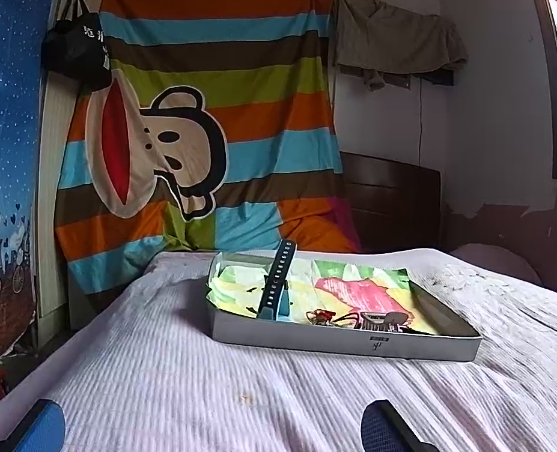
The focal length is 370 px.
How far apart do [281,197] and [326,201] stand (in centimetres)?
22.1

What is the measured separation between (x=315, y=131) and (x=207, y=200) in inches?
25.07

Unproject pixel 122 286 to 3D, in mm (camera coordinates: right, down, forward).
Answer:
(-602, 223, 1323)

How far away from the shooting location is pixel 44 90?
1104mm

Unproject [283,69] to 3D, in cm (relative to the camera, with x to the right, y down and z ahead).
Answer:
(5.3, -80.6, 178.4)

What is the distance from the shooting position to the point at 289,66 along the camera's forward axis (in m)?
1.79

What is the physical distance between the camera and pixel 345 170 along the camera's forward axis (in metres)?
1.89

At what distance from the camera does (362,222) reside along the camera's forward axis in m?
1.90

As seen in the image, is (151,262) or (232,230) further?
(232,230)

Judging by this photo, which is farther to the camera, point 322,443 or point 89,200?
point 89,200

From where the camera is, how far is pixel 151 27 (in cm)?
159.2

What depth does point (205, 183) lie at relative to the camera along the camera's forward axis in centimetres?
160.5

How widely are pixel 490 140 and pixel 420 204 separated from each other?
0.55 metres

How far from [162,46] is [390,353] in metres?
1.75

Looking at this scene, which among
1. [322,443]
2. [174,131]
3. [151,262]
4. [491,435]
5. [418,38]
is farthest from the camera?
[418,38]

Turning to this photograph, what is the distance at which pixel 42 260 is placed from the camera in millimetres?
1208

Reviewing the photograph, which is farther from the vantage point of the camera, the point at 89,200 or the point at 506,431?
the point at 89,200

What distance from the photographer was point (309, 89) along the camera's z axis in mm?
1792

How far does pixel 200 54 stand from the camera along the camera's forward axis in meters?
1.68

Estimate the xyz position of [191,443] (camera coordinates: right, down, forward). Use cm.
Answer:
(-4.8, 12.7, 18.6)

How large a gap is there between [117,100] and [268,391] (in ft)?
5.02

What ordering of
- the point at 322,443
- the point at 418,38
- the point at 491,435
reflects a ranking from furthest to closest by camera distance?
the point at 418,38 → the point at 491,435 → the point at 322,443

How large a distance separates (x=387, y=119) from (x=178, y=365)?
1.96 metres
